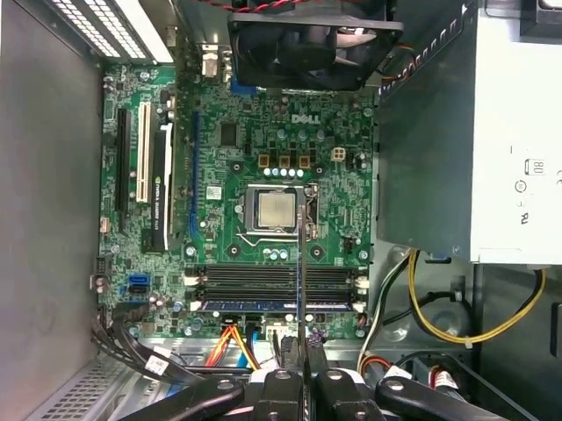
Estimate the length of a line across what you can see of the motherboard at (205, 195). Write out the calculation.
Real size ≈ 24.4 cm
Endpoints: (101, 192), (371, 202)
Size in the image = √((371 − 101)² + (202 − 192)²) = 270 px
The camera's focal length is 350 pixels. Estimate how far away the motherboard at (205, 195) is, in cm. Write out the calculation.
Distance from the camera = focal length × real size / size in the image = 350 × 24.4 / 270 = 31.6 cm
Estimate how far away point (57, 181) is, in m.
0.250
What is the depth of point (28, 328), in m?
0.223
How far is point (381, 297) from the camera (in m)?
0.317
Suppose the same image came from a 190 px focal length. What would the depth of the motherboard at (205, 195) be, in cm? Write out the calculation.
Distance from the camera = focal length × real size / size in the image = 190 × 24.4 / 270 = 17.2 cm
